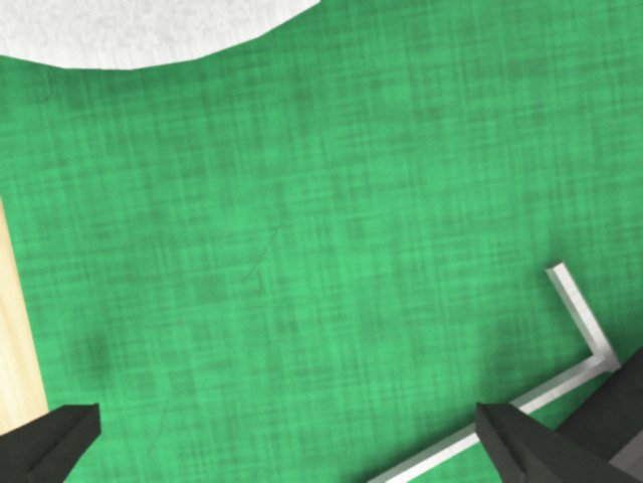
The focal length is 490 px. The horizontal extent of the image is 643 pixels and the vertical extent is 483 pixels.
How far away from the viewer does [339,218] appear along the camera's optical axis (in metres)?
0.12

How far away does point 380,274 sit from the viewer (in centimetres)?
12.3

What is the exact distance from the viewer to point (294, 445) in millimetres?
129

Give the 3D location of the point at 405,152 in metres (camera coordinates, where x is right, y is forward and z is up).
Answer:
(0.021, 0.120, 0.022)

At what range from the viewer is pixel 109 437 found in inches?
5.10

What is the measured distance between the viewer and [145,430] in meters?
0.13

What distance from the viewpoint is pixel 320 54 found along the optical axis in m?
0.12

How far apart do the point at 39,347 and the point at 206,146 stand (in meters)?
0.07

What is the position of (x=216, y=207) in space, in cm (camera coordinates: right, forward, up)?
(-2.6, 12.3, 0.8)

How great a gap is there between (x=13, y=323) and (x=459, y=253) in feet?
0.38

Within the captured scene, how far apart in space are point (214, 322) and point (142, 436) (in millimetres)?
37

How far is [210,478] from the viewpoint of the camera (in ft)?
0.43

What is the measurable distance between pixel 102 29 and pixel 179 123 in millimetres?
26

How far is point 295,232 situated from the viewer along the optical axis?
4.83 inches
